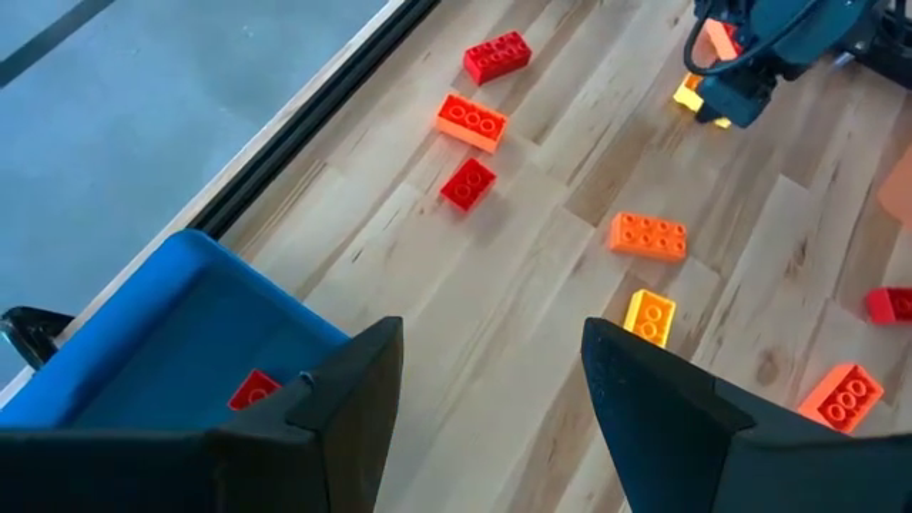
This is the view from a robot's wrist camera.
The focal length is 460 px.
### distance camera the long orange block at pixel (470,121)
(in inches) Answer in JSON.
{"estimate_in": 17.7}

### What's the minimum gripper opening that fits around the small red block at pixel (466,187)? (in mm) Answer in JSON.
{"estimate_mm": 46}

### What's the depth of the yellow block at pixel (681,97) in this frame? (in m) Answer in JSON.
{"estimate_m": 0.493}

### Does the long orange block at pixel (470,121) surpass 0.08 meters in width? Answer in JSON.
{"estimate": false}

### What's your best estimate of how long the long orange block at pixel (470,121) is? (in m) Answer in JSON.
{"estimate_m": 0.067}

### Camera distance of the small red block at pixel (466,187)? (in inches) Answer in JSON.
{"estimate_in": 16.5}

